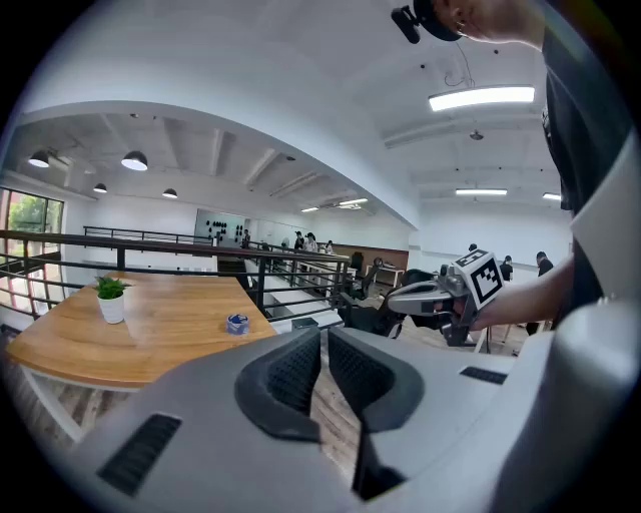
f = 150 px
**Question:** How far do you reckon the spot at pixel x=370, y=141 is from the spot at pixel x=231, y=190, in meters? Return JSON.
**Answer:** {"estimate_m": 5.86}

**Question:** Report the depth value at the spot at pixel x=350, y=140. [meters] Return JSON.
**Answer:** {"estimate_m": 2.00}

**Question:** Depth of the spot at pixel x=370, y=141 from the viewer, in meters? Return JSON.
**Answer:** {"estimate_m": 2.31}

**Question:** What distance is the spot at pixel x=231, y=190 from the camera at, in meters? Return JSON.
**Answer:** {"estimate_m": 5.68}

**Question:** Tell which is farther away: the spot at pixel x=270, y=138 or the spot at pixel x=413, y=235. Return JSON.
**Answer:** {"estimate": "spot at pixel x=413, y=235"}

